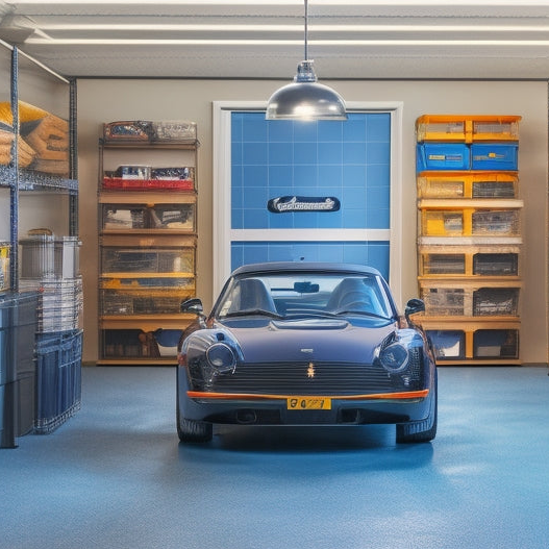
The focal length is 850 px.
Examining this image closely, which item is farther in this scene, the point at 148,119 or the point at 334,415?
the point at 148,119

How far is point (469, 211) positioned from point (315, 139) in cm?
187

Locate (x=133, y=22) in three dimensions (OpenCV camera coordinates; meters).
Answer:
(-1.21, -2.16, 7.28)

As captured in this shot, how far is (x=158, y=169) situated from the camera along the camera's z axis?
922cm

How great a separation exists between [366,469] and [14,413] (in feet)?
7.87

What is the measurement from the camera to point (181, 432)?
18.7 feet

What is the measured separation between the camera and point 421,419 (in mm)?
5442

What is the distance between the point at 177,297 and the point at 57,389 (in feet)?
9.43

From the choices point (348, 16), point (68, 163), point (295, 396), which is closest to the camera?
point (295, 396)

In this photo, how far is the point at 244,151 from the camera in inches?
371

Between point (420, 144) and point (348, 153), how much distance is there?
0.81 m

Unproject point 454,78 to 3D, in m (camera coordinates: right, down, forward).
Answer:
(2.01, -2.18, 9.35)

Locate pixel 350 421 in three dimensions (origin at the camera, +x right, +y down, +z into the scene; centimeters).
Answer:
(47, 91, 532)

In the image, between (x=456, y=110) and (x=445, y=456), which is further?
(x=456, y=110)

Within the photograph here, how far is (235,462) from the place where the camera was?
5.28m

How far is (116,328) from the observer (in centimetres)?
923

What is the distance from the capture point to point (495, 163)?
9.02m

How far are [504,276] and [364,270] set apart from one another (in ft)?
10.5

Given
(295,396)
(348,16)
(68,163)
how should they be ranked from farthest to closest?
1. (68,163)
2. (348,16)
3. (295,396)

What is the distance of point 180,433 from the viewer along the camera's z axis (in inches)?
225

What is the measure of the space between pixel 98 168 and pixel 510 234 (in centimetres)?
457

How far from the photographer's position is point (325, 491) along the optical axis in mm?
4646
